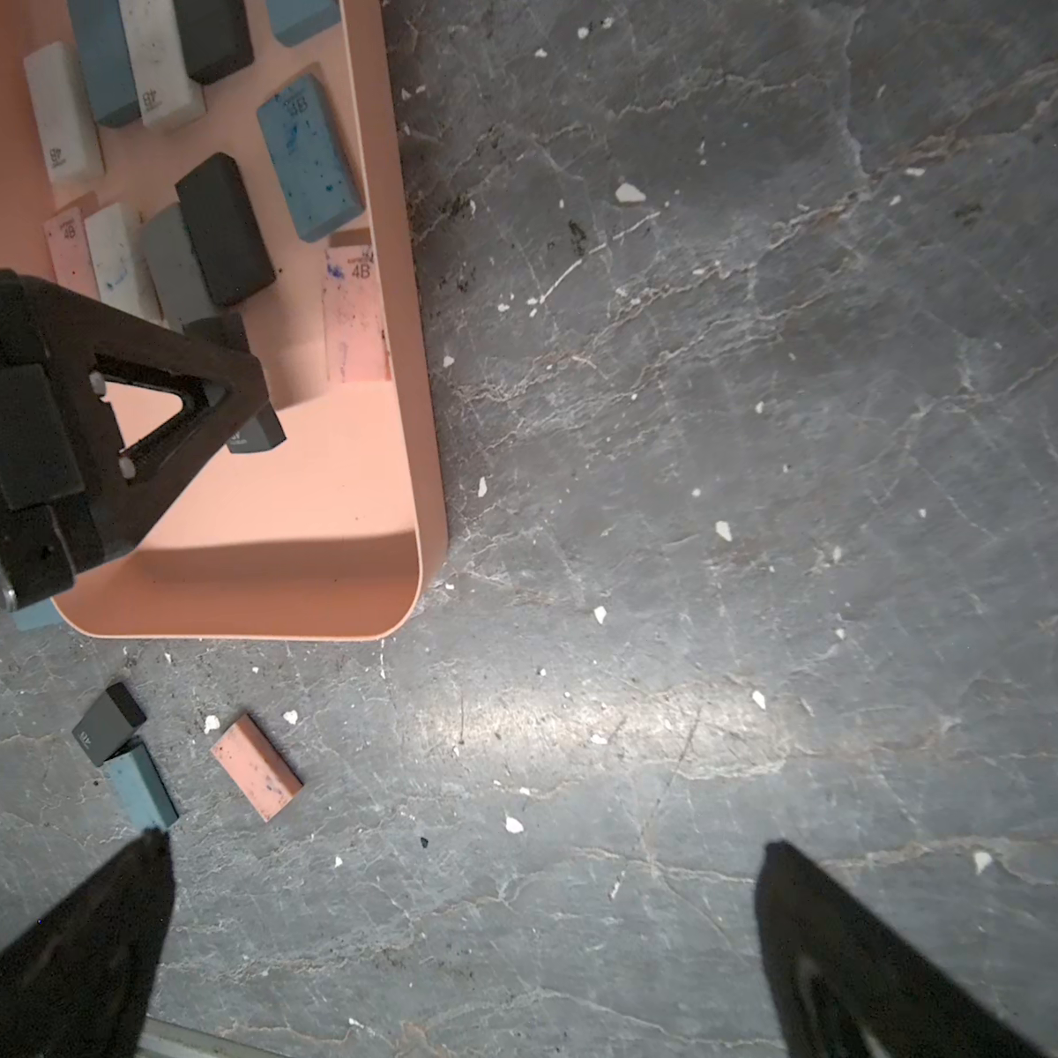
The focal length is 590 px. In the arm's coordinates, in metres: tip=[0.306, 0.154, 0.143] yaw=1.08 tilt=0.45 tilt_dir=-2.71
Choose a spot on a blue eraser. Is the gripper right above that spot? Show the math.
Blue eraser: at (322, 196)
Spot straight below the gripper: (607, 605)
Error right in the image ≈ -0.104 m
Error up in the image ≈ 0.136 m
Image right, in the arm's axes = (cos(yaw), sin(yaw)) = (cos(1.08), sin(1.08)) = (0.471, 0.882)
Image up, in the arm's axes = (-sin(yaw), cos(yaw)) = (-0.882, 0.471)
Move = error right × image right + error up × image up = -0.104 × (0.471, 0.882) + 0.136 × (-0.882, 0.471) = (-0.169, -0.028) m
Goal = tip + move = (0.306, 0.154) + (-0.169, -0.028) = (0.137, 0.126) m
Distance to move = √((-0.169)² + (-0.028)²) = 0.171 m
Lined up (within 0.02 m)? 0.171 ≥ 0.02, so no
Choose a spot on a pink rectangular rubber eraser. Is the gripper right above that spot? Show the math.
Pink rectangular rubber eraser: at (246, 755)
Spot straight below the gripper: (607, 605)
Error right in the image ≈ -0.167 m
Error up in the image ≈ -0.088 m
Image right, in the arm's axes = (cos(yaw), sin(yaw)) = (cos(1.08), sin(1.08)) = (0.471, 0.882)
Image up, in the arm's axes = (-sin(yaw), cos(yaw)) = (-0.882, 0.471)
Move = error right × image right + error up × image up = -0.167 × (0.471, 0.882) + (-0.088) × (-0.882, 0.471) = (-0.001, -0.189) m
Goal = tip + move = (0.306, 0.154) + (-0.001, -0.189) = (0.305, -0.035) m
Distance to move = √((-0.001)² + (-0.189)²) = 0.189 m
Lined up (within 0.02 m)? 0.189 ≥ 0.02, so no
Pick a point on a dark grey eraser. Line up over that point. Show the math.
Dark grey eraser: at (204, 60)
Spot straight below the gripper: (607, 605)
Error right in the image ≈ -0.152 m
Error up in the image ≈ 0.184 m
Image right, in the arm's axes = (cos(yaw), sin(yaw)) = (cos(1.08), sin(1.08)) = (0.471, 0.882)
Image up, in the arm's axes = (-sin(yaw), cos(yaw)) = (-0.882, 0.471)
Move = error right × image right + error up × image up = -0.152 × (0.471, 0.882) + 0.184 × (-0.882, 0.471) = (-0.234, -0.047) m
Goal = tip + move = (0.306, 0.154) + (-0.234, -0.047) = (0.072, 0.107) m
Distance to move = √((-0.234)² + (-0.047)²) = 0.239 m
Already lined up (within 0.02 m)? 0.239 ≥ 0.02, so no
